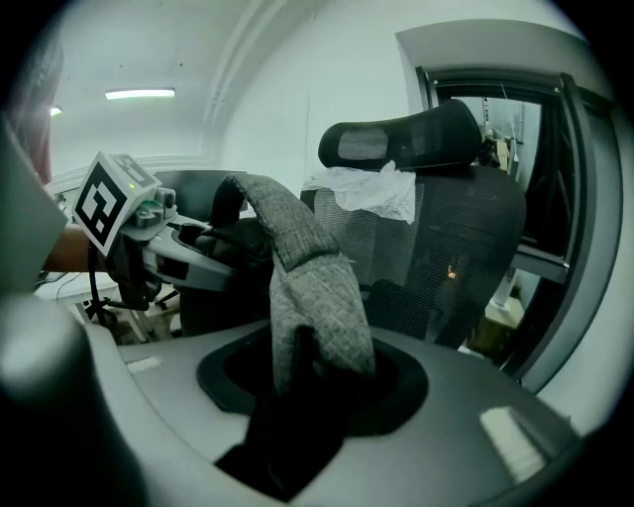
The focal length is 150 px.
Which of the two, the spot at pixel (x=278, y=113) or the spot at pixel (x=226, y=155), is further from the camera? The spot at pixel (x=226, y=155)
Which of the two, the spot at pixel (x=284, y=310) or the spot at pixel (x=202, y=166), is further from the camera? The spot at pixel (x=202, y=166)
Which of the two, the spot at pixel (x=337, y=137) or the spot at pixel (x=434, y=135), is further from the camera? The spot at pixel (x=337, y=137)
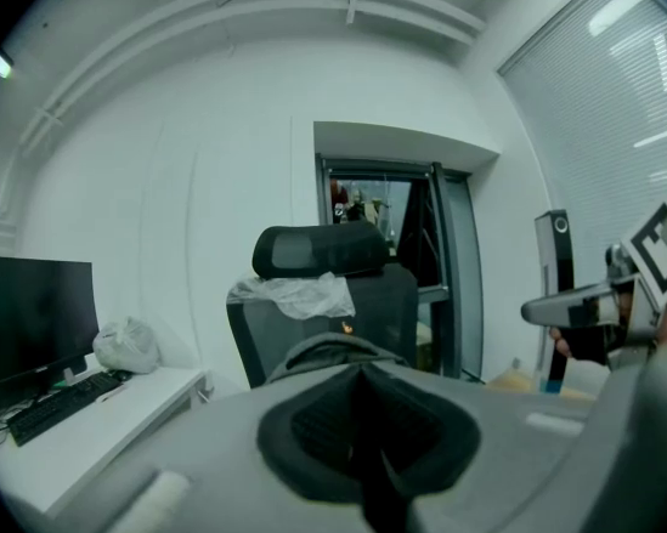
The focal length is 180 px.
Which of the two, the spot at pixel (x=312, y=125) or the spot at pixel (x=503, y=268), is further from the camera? The spot at pixel (x=503, y=268)
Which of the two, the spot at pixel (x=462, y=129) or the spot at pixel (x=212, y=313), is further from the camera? The spot at pixel (x=462, y=129)
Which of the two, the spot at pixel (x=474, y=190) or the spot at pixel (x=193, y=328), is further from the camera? The spot at pixel (x=474, y=190)
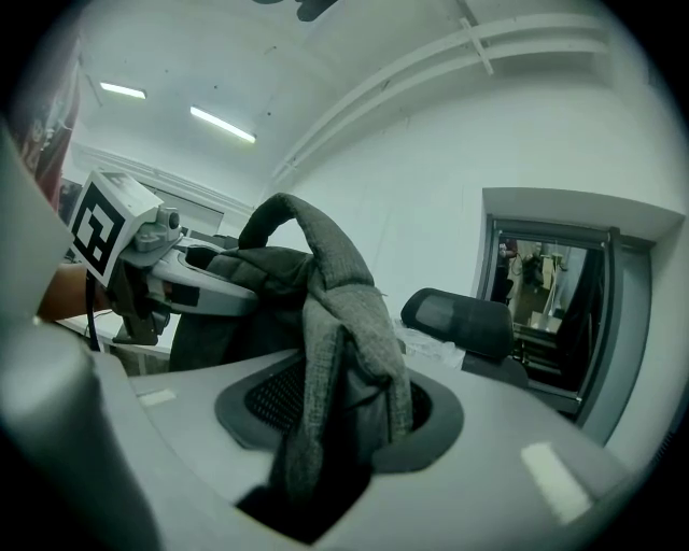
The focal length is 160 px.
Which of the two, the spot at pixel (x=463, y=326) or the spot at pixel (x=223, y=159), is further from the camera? The spot at pixel (x=223, y=159)
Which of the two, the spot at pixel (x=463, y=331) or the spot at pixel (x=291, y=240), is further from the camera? The spot at pixel (x=291, y=240)
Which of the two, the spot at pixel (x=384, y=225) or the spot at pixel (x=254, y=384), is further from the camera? The spot at pixel (x=384, y=225)
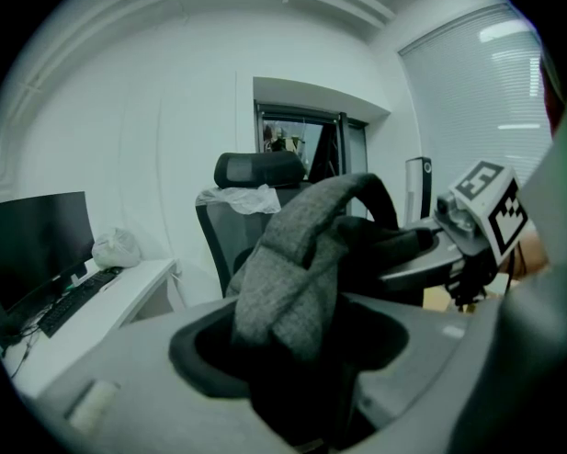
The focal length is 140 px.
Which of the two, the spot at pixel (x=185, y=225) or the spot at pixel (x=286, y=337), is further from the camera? The spot at pixel (x=185, y=225)
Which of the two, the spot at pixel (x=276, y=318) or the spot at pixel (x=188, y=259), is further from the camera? The spot at pixel (x=188, y=259)
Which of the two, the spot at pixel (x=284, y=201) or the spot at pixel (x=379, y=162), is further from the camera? The spot at pixel (x=379, y=162)
